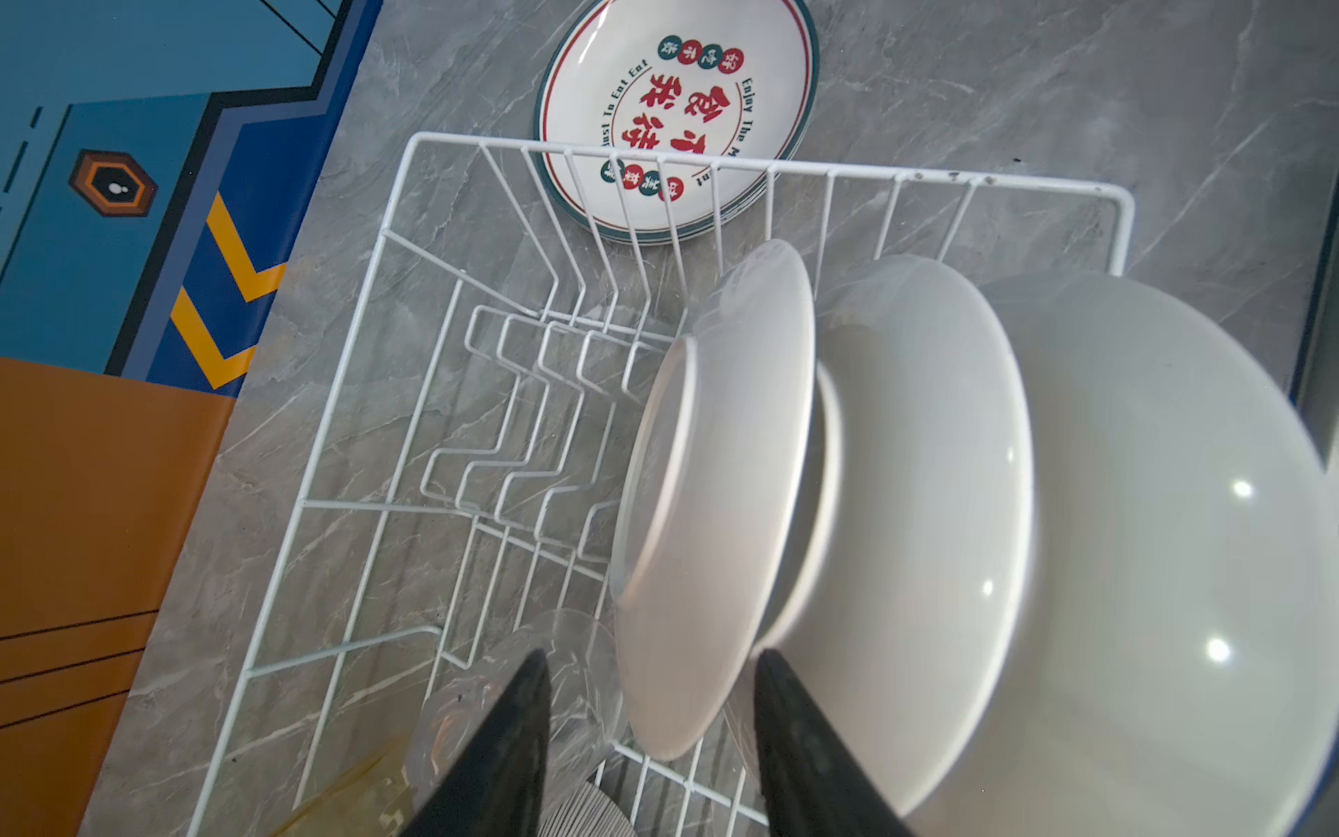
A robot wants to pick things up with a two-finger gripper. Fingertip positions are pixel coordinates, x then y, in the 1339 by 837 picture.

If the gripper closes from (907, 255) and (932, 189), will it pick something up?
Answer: Yes

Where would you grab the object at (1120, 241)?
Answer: [[792, 268], [840, 162]]

